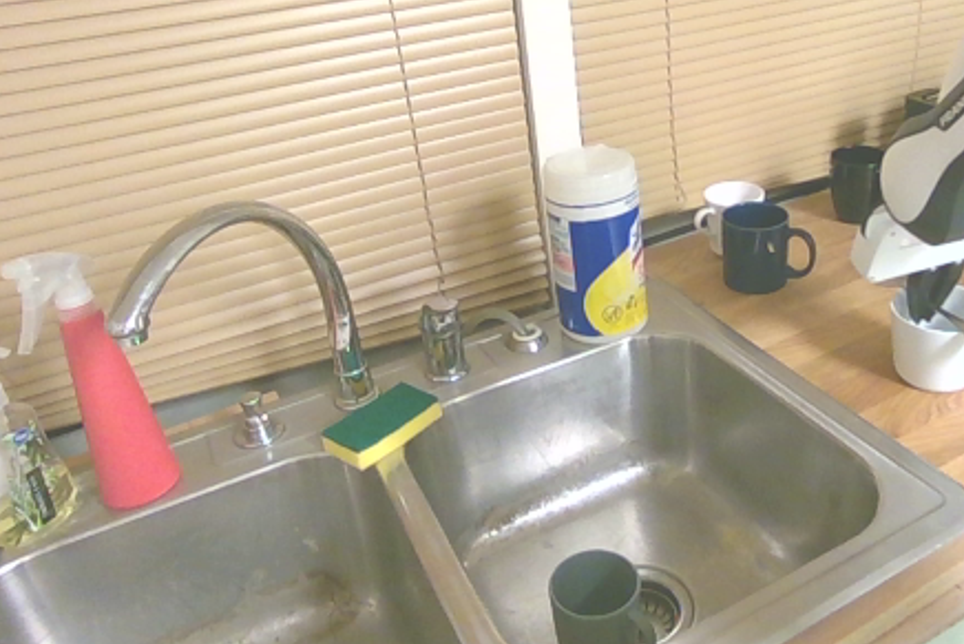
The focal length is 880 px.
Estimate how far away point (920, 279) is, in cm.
88.1
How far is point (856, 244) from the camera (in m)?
0.837
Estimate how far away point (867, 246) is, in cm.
82.1
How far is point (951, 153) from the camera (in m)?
0.622
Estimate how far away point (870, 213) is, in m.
0.802
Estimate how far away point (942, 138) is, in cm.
63.0
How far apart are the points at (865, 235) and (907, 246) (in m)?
0.043
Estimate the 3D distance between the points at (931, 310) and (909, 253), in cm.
12.5
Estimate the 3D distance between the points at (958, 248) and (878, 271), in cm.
8.6
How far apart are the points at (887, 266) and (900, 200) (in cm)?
17.8
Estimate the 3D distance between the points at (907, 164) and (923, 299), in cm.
28.4
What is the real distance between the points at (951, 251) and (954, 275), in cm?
5.0
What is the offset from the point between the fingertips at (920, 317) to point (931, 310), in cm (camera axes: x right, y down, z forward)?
0.7, -0.9, -1.5
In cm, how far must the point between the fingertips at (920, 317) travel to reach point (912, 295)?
3.9
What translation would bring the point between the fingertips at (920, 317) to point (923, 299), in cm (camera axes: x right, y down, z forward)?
-1.1, -2.3, -3.9
